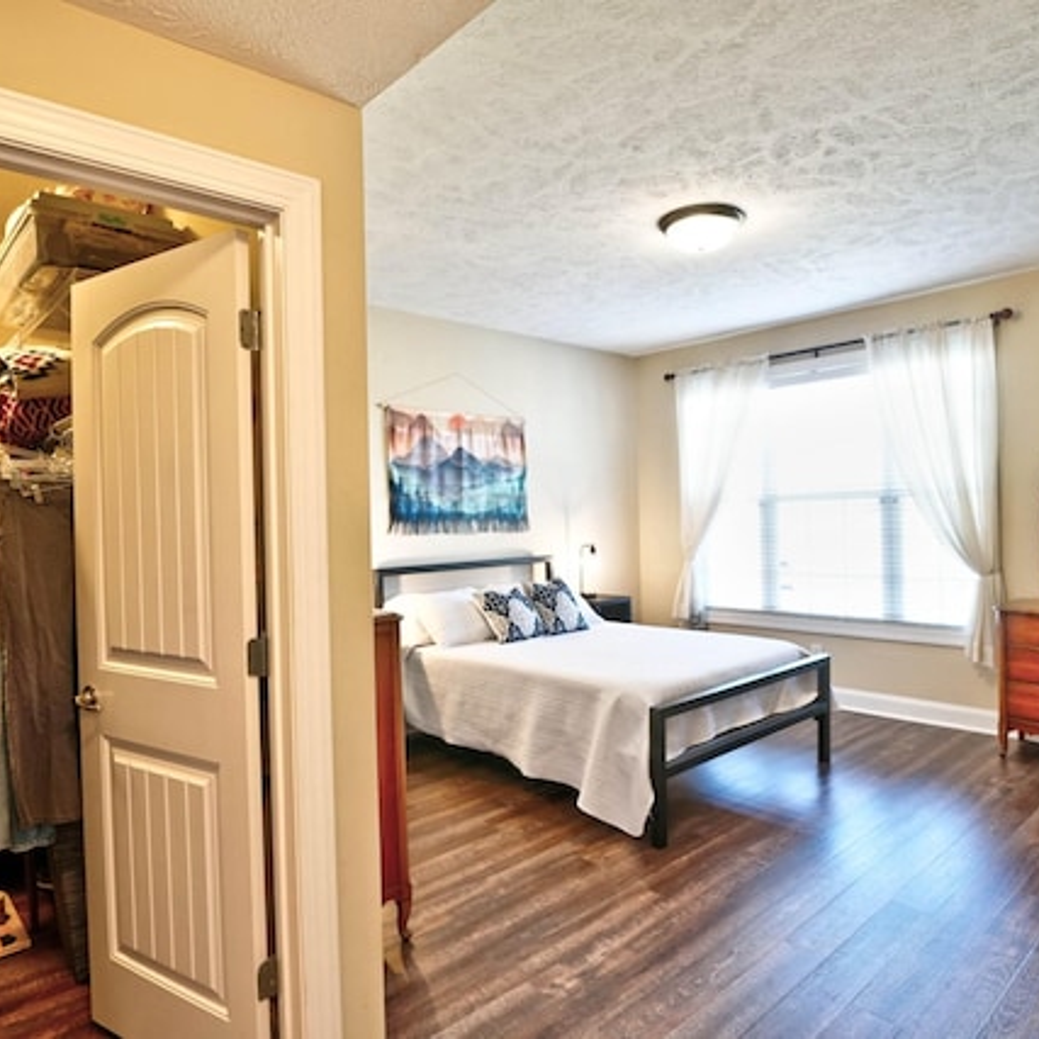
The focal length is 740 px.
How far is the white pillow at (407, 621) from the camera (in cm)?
426.2
